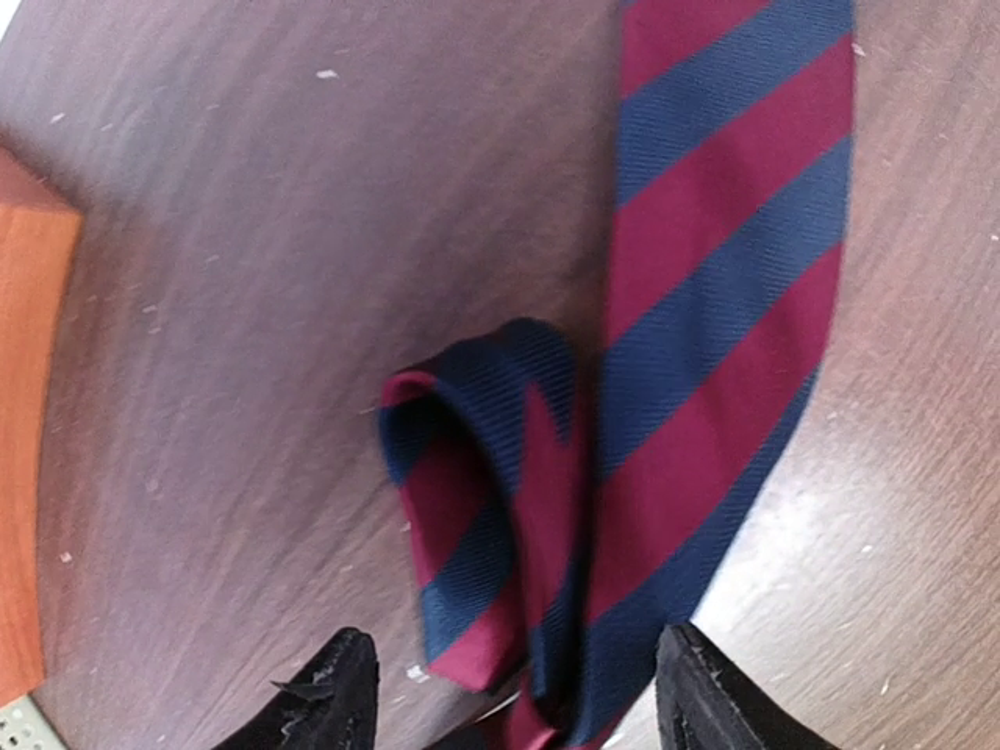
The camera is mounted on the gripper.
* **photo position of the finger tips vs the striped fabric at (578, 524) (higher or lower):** lower
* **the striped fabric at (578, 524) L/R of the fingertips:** right
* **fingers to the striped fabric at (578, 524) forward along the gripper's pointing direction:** 2.7 cm
